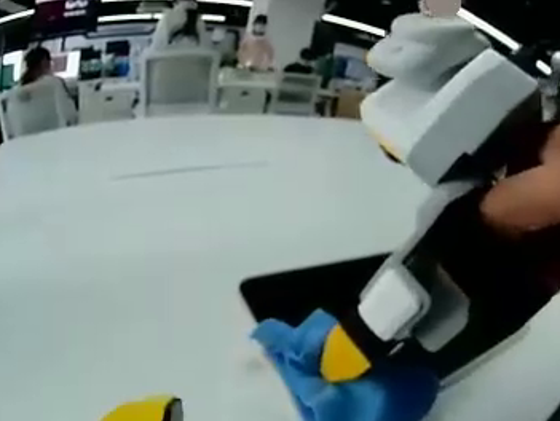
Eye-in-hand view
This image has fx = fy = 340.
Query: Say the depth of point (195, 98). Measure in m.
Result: 1.859 meters
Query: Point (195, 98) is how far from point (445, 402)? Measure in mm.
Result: 1952 millimeters
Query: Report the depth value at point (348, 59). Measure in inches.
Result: 170.3 inches
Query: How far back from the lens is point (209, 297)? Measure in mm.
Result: 279 millimeters
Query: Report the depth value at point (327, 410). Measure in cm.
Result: 15.4 centimeters
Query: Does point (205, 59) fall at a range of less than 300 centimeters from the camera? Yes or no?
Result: yes
